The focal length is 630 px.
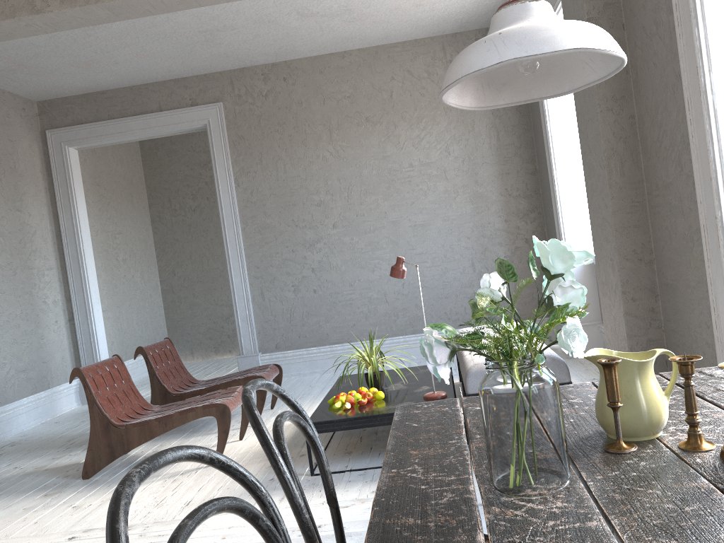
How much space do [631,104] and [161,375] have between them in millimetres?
3796

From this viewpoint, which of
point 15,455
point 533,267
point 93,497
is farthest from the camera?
point 15,455

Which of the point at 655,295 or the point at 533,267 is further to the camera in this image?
the point at 655,295

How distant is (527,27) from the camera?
114 cm

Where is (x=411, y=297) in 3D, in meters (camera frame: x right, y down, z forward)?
(0.23, 0.27, 6.52)

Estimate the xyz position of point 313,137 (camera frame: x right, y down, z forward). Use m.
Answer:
(-0.79, -1.40, 6.53)

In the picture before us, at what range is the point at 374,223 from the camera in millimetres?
6522

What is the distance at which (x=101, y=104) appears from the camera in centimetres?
668

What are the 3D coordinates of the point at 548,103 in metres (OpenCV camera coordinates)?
(1.40, -1.48, 5.51)

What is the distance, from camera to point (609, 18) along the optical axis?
11.0 ft

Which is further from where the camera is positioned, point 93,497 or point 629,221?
point 93,497

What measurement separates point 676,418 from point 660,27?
224cm

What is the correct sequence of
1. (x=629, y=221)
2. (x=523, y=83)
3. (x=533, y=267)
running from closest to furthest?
(x=533, y=267) → (x=523, y=83) → (x=629, y=221)

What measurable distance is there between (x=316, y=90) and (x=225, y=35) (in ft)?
3.80

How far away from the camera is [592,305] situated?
5542 mm

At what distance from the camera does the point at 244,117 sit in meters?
6.58

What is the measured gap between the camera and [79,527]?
3157mm

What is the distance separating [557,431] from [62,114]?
7114 mm

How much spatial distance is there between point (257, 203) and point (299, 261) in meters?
0.76

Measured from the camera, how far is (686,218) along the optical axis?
9.46 feet

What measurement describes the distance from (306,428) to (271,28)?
195 inches

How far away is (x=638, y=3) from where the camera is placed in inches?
123

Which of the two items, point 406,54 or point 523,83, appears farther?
point 406,54
